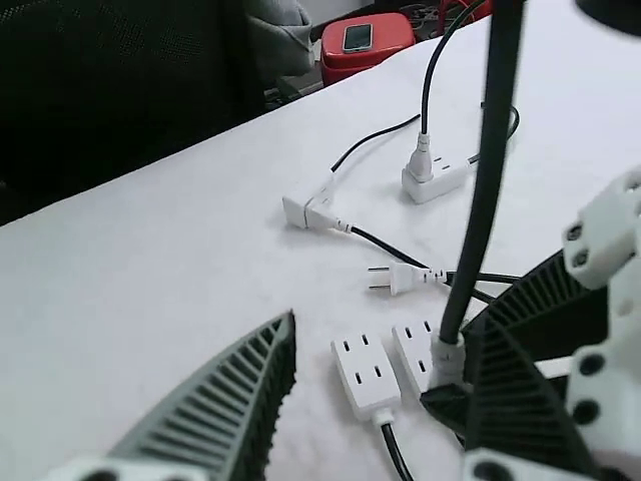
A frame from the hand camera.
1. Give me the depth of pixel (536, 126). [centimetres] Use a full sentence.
The camera sees pixel (536, 126) at a depth of 39.9 centimetres.
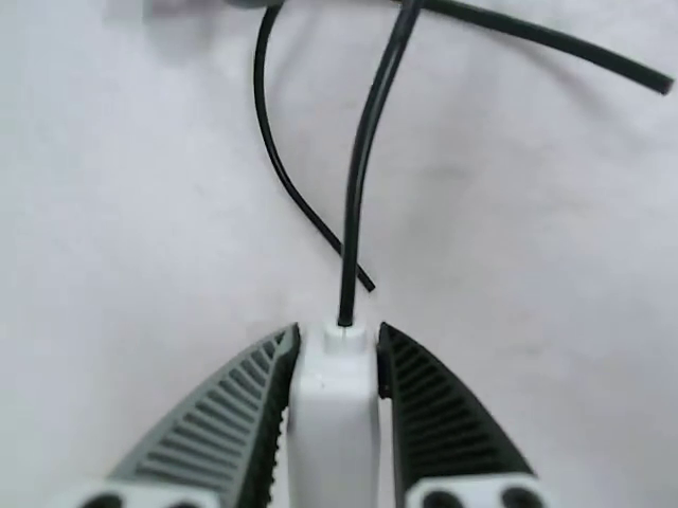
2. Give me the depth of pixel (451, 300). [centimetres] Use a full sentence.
The camera sees pixel (451, 300) at a depth of 17.1 centimetres.
